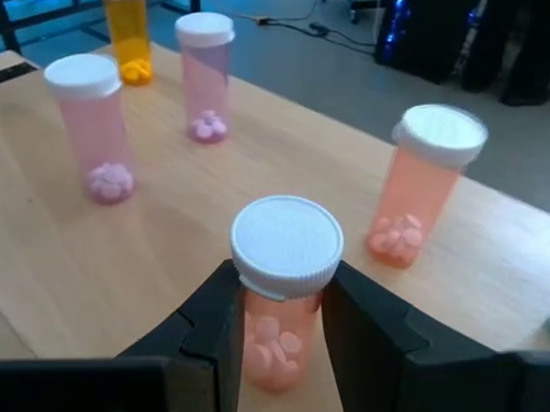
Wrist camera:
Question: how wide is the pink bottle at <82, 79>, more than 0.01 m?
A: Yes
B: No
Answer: A

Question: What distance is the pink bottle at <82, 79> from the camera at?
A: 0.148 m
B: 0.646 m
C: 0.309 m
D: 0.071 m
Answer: A

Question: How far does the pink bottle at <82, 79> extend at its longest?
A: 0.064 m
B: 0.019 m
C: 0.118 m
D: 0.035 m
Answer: A

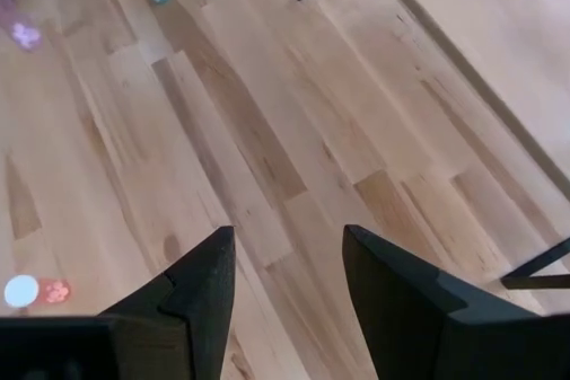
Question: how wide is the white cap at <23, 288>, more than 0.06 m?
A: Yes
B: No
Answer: B

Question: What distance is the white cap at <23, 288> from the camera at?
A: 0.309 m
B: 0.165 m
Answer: A

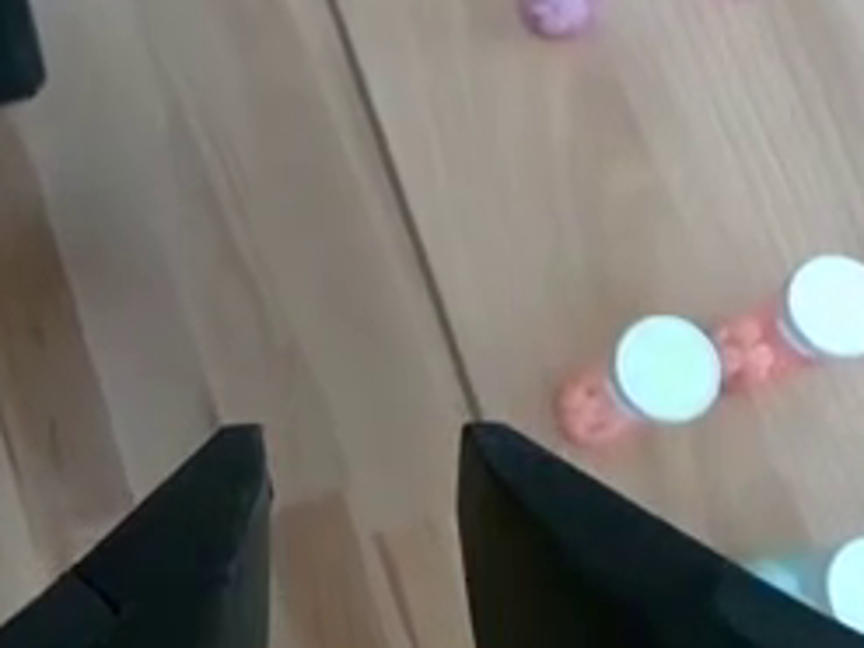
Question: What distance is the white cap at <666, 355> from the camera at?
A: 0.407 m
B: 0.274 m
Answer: B

